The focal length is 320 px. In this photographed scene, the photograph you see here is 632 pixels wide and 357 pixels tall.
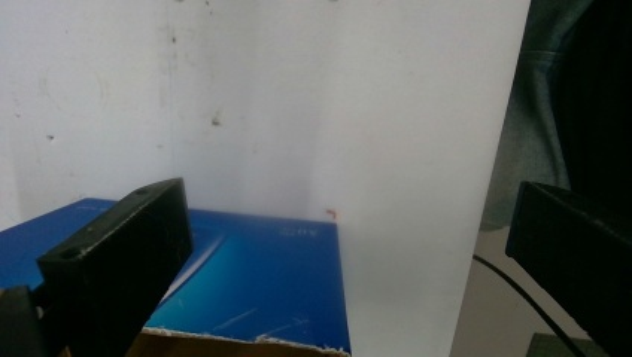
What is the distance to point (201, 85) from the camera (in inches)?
11.13

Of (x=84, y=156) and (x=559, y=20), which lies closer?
(x=84, y=156)

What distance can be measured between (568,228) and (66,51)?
1.182 ft

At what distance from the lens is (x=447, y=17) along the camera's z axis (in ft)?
0.875

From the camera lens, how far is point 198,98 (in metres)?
0.286

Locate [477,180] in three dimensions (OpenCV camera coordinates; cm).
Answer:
(15.1, 0.2, 30.2)

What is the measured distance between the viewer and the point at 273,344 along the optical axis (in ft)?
0.517

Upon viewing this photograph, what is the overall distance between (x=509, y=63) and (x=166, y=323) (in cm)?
31.7

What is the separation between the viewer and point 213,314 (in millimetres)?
171

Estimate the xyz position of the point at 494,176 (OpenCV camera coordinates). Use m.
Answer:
(0.216, -0.003, 0.391)

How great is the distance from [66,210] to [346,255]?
0.254 m

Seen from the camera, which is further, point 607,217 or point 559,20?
point 559,20

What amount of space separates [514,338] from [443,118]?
120.2 centimetres

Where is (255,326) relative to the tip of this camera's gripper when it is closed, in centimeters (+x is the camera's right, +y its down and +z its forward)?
(-4.1, 6.9, 5.2)

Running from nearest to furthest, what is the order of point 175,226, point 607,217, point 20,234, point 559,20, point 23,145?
point 607,217, point 175,226, point 20,234, point 23,145, point 559,20

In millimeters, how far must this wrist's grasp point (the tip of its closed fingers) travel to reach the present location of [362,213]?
204

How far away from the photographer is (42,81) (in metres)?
0.282

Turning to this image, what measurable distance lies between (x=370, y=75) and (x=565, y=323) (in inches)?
51.52

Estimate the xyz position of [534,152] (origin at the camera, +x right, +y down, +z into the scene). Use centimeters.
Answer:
(26.1, -3.2, 38.5)

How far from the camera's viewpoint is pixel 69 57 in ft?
0.909

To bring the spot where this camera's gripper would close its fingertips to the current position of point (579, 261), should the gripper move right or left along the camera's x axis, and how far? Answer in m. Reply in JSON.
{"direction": "right", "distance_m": 0.045}

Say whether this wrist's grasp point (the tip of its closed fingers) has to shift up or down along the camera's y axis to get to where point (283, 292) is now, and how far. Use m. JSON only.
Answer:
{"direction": "down", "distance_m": 0.062}

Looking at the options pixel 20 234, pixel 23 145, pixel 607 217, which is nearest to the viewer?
pixel 607 217

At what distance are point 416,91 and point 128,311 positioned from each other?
270 millimetres

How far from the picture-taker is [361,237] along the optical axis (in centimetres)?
31.9

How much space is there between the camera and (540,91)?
375mm
